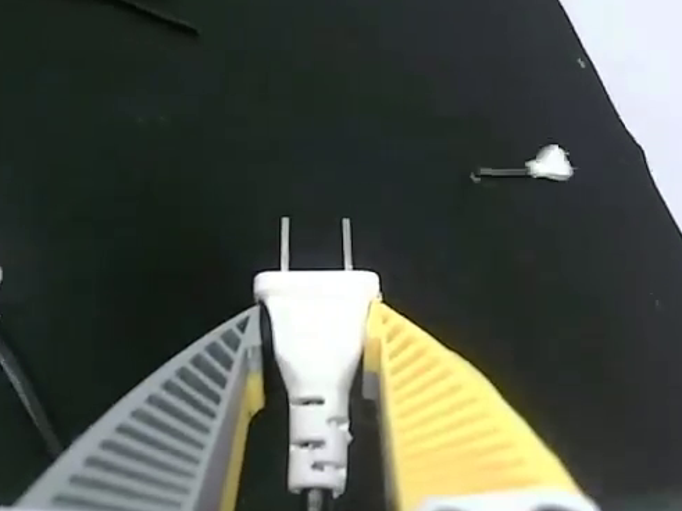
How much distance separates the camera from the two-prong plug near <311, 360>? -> ~0.129 m.
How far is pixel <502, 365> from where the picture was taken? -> ~0.374 m.
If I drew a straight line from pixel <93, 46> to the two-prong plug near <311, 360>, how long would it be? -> ~0.210 m.
